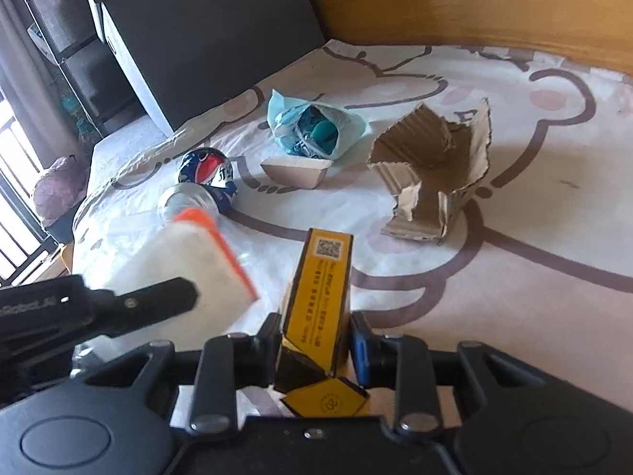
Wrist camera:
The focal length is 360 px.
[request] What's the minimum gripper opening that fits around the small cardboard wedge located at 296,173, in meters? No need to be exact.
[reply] around 0.03 meters
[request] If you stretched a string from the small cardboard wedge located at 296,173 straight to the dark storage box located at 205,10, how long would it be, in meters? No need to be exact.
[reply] around 0.40 meters
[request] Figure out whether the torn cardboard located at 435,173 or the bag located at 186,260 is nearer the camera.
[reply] the bag
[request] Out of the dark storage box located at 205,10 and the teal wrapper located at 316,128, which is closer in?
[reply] the teal wrapper
